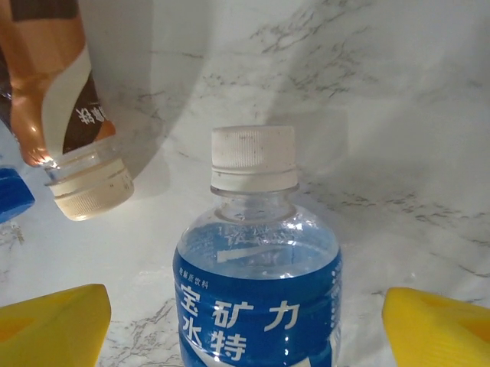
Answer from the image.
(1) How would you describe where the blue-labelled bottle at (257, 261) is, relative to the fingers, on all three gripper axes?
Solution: right 0.1 in, up 0.4 in, forward 0.2 in
